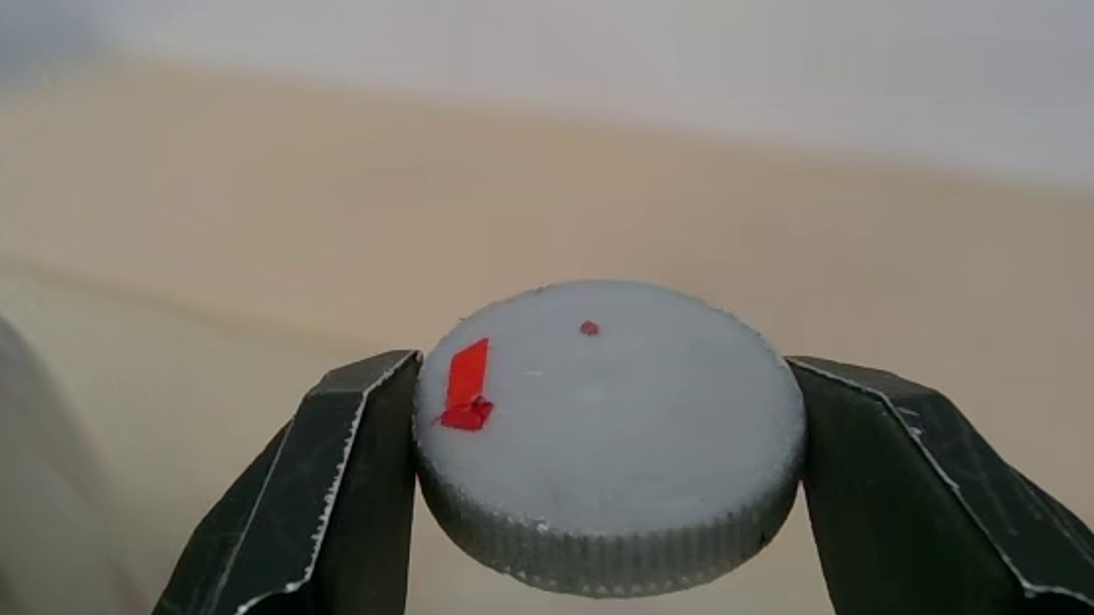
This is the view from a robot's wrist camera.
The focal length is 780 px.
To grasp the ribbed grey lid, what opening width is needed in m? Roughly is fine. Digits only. 0.04
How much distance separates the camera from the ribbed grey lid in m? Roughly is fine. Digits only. 0.09
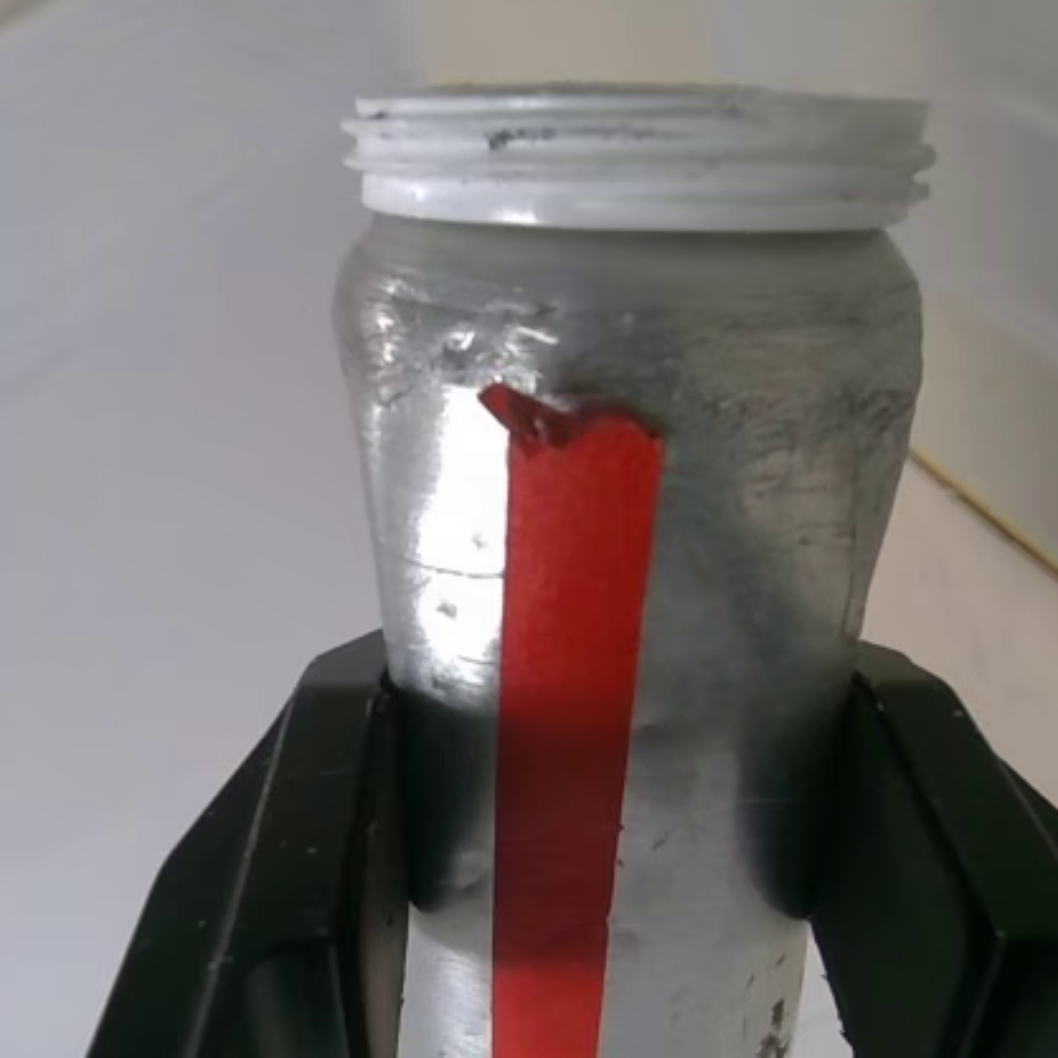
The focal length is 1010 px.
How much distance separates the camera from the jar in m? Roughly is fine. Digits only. 0.06
